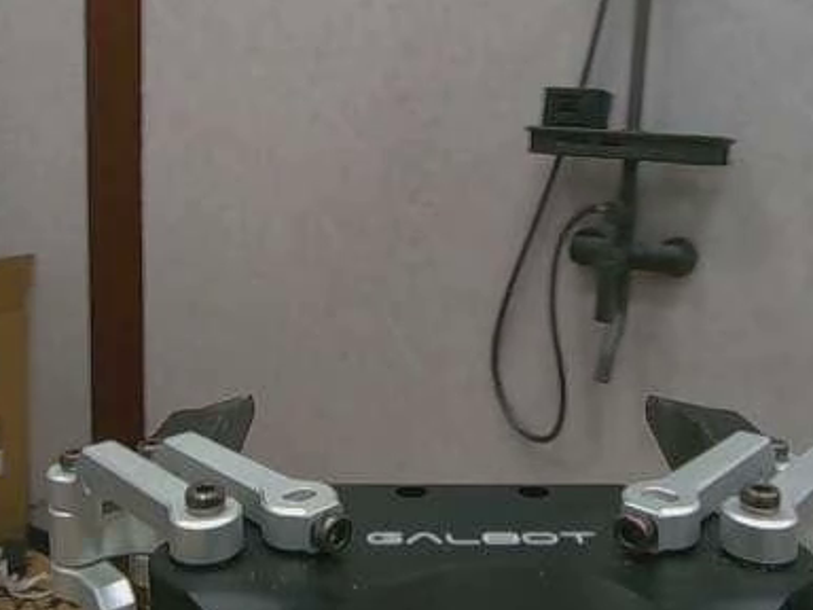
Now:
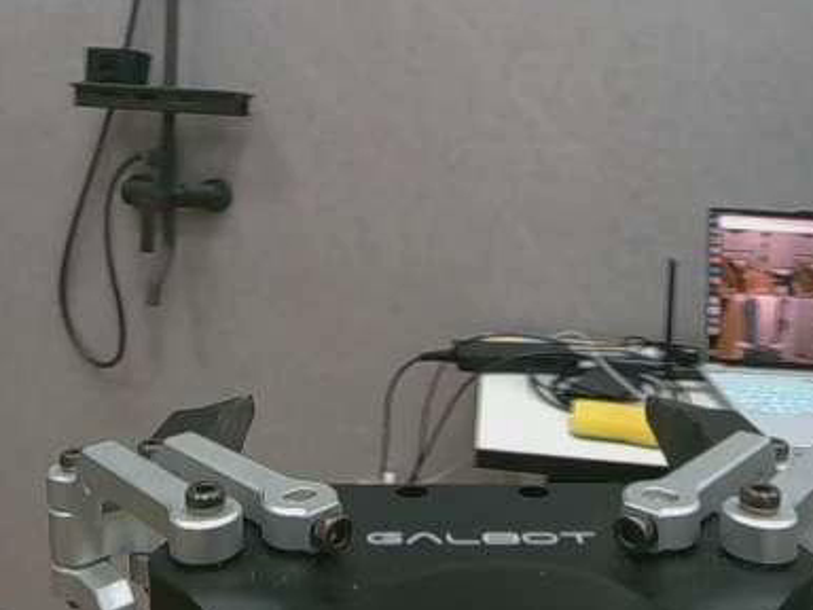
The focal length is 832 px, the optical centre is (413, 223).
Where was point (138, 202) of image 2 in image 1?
[587, 261]
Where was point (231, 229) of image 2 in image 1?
[697, 299]
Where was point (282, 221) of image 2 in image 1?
[762, 292]
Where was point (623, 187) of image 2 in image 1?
out of view
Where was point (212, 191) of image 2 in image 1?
[675, 253]
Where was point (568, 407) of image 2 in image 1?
out of view
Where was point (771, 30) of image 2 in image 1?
out of view
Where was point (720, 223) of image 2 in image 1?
out of view
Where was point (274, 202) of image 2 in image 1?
[752, 268]
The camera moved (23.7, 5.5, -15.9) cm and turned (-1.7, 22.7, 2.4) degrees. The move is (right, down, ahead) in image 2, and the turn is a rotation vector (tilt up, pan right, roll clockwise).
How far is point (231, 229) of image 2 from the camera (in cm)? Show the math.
Same point in image 1: (697, 299)
Lens distortion: small
With the camera's turn undone = (697, 299) rotated by (1.7, -22.7, -2.4) degrees = (359, 266)
Disparity in x = 359 − 231 = 128 px
Pixels from centre = 359 − 413 = -54 px
Depth = (focal length × move right − pixels from centre × move ahead) / disparity = (832 × 23.7 − (-54) × (-15.9)) / 128 = (19718.4 − 858.6) / 128 = 18859.8 / 128 = 147.3 cm
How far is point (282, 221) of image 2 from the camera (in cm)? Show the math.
Same point in image 1: (762, 292)
Lens distortion: small
With the camera's turn undone = (762, 292) rotated by (1.7, -22.7, -2.4) degrees = (415, 256)
Disparity in x = 415 − 282 = 133 px
Pixels from centre = 415 − 413 = 2 px
Depth = (focal length × move right − pixels from centre × move ahead) / disparity = (832 × 23.7 − 2 × (-15.9)) / 133 = (19718.4 − (-31.8)) / 133 = 19750.2 / 133 = 148.5 cm
